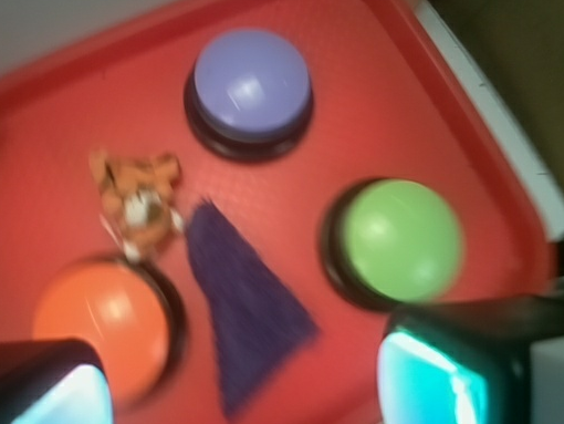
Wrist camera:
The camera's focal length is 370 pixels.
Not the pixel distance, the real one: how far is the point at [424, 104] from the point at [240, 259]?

18.2 centimetres

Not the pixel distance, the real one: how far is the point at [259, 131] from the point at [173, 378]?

15.5 centimetres

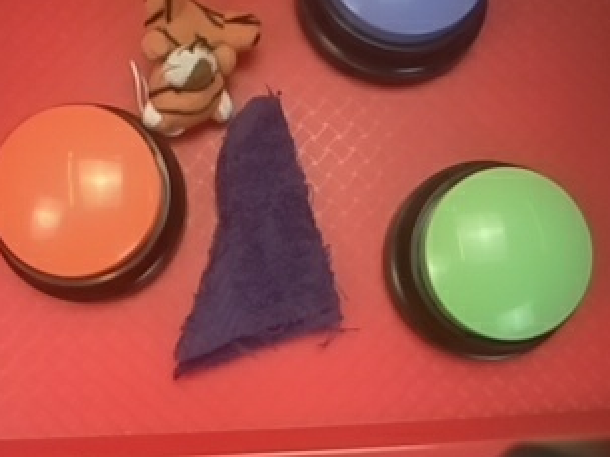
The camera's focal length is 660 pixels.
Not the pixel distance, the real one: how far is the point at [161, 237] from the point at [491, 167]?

14.3 centimetres

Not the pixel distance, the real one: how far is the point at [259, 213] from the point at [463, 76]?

11.9 centimetres

